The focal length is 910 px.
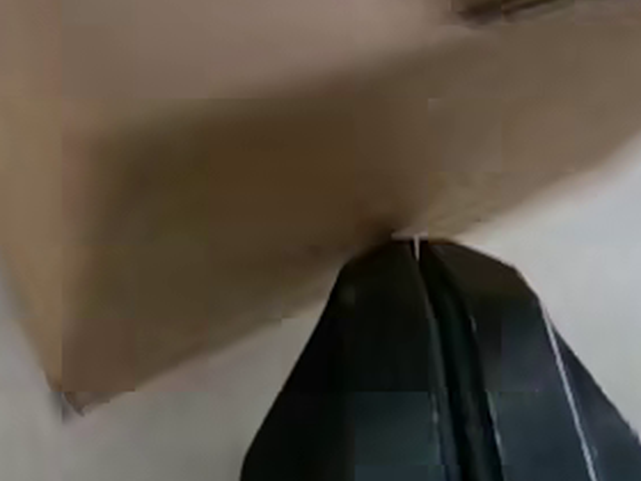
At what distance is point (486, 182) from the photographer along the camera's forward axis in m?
0.096

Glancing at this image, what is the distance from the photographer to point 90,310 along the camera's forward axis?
7.6cm

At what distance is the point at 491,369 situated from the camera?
0.067 m

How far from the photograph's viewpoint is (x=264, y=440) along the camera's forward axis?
69 millimetres

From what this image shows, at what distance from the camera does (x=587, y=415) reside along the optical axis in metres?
0.066

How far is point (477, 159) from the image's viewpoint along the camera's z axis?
0.086 m
